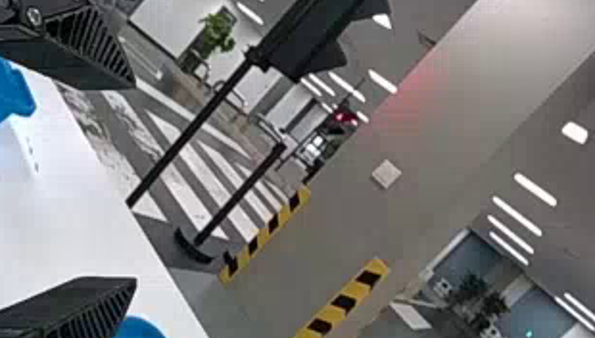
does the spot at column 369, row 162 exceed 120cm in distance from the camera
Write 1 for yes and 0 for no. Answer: 1
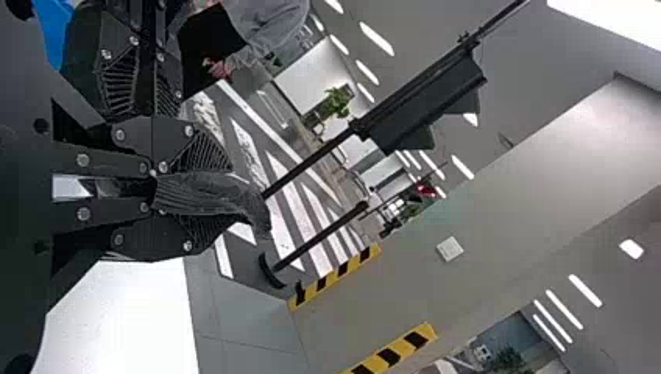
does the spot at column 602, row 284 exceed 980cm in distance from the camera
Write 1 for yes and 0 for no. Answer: 0
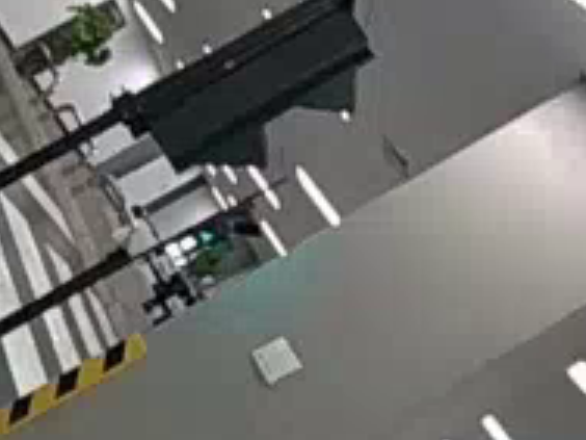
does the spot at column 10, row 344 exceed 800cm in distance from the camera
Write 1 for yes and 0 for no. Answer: 0
